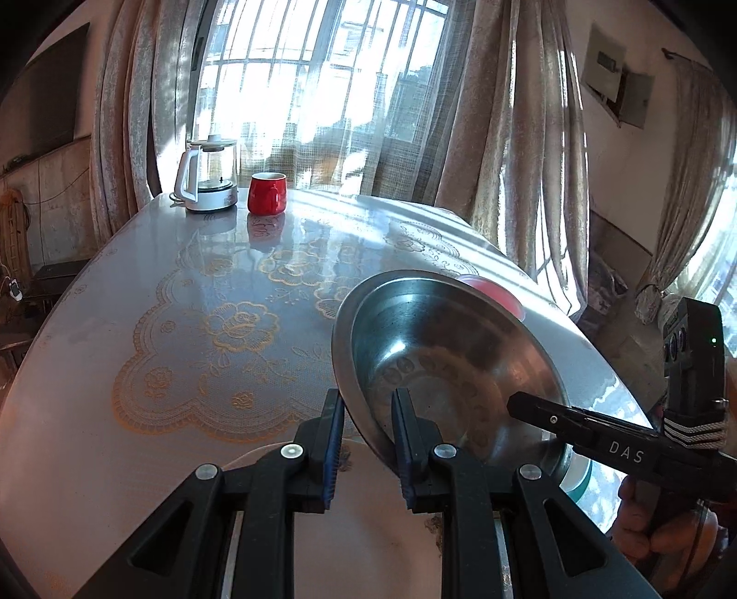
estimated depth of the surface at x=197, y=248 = 16.4 inches
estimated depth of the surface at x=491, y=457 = 6.6 inches
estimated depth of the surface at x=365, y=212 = 27.9 inches
